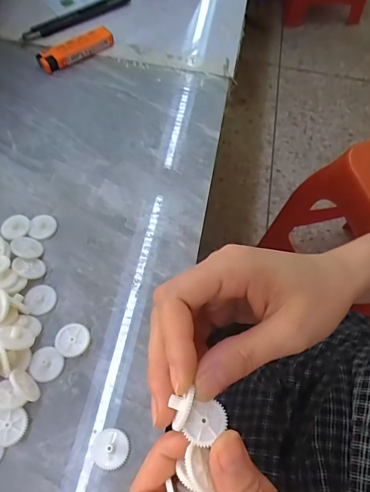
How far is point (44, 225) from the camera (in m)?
0.293
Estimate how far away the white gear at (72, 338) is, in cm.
25.0
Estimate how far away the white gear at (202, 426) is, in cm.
17.8
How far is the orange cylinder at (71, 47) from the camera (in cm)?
39.5
